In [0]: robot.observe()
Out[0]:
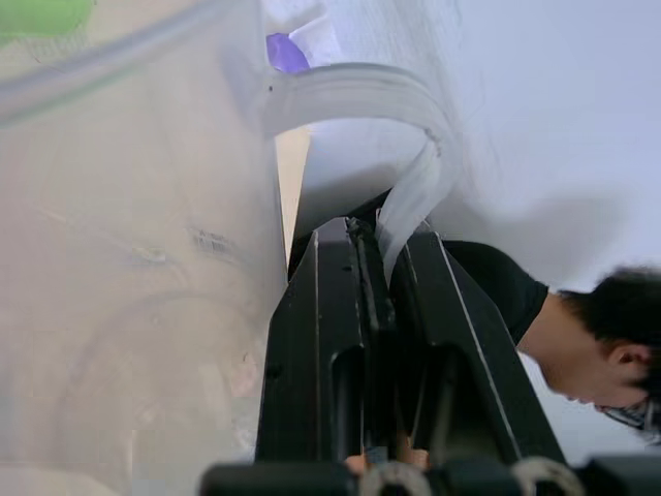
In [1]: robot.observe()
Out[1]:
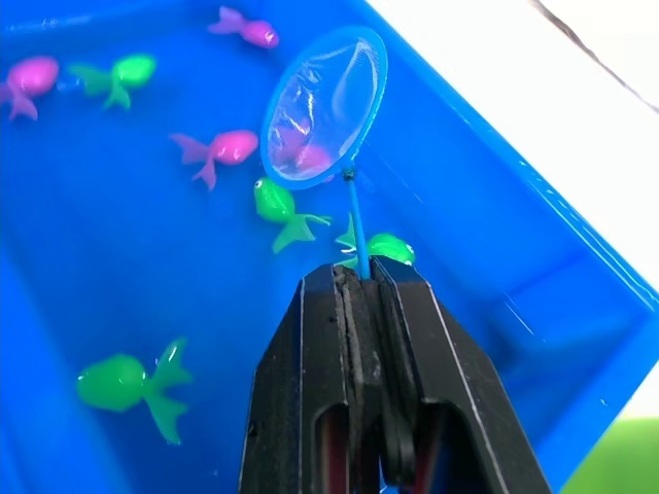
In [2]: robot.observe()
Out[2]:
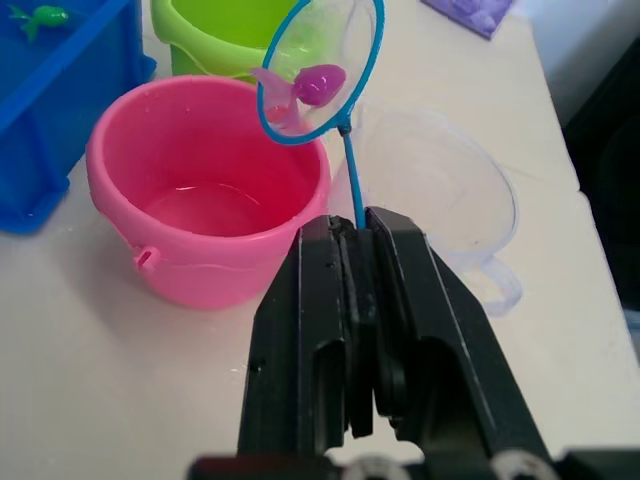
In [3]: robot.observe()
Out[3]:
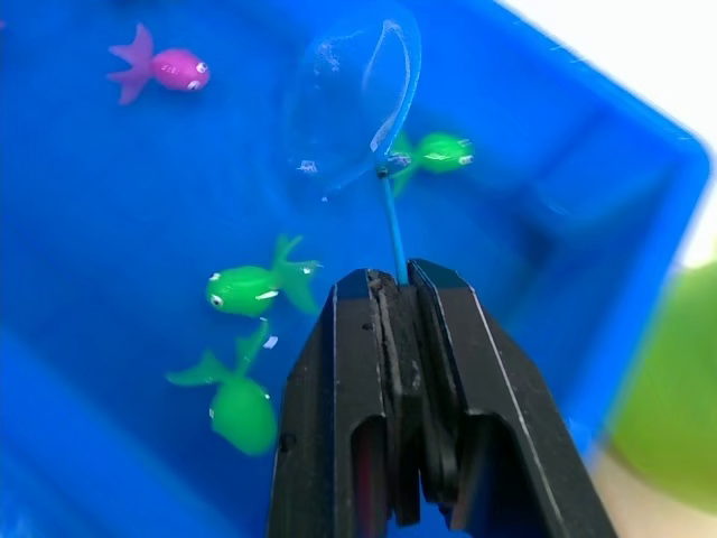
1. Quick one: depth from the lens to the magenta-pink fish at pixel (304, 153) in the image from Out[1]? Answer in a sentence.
The distance from the camera to the magenta-pink fish at pixel (304, 153) in the image from Out[1] comes out to 184 mm.
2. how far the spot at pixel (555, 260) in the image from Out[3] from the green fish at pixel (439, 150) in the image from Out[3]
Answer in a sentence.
Measured point to point, the spot at pixel (555, 260) in the image from Out[3] and the green fish at pixel (439, 150) in the image from Out[3] are 68 mm apart.
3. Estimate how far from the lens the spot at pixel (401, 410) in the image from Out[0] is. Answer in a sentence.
Seen from the camera, the spot at pixel (401, 410) in the image from Out[0] lies at a depth of 65 mm.
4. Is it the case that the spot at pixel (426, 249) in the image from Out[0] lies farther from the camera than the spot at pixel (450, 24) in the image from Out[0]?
No.
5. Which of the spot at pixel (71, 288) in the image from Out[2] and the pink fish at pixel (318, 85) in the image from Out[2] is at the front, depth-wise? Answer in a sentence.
Comparing how far the spot at pixel (71, 288) in the image from Out[2] and the pink fish at pixel (318, 85) in the image from Out[2] are from the camera, the nearer is the pink fish at pixel (318, 85) in the image from Out[2].
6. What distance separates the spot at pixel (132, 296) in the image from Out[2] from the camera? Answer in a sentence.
The camera sees the spot at pixel (132, 296) in the image from Out[2] at a depth of 231 mm.
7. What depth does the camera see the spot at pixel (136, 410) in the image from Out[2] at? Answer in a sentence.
Measured from the camera, the spot at pixel (136, 410) in the image from Out[2] is 201 mm away.
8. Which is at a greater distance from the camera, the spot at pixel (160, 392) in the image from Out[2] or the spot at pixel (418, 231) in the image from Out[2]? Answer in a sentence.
In terms of distance to the camera, between the spot at pixel (160, 392) in the image from Out[2] and the spot at pixel (418, 231) in the image from Out[2] the larger belongs to the spot at pixel (160, 392) in the image from Out[2].
